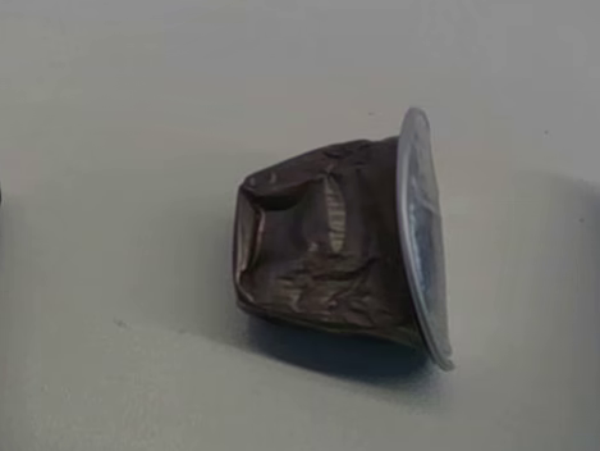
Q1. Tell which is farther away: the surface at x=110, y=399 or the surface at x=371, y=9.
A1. The surface at x=371, y=9.

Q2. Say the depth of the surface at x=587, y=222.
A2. Approximately 13.7 centimetres.

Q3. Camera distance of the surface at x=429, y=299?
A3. Approximately 10.4 centimetres.

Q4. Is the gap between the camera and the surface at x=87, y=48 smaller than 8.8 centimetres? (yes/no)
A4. No.

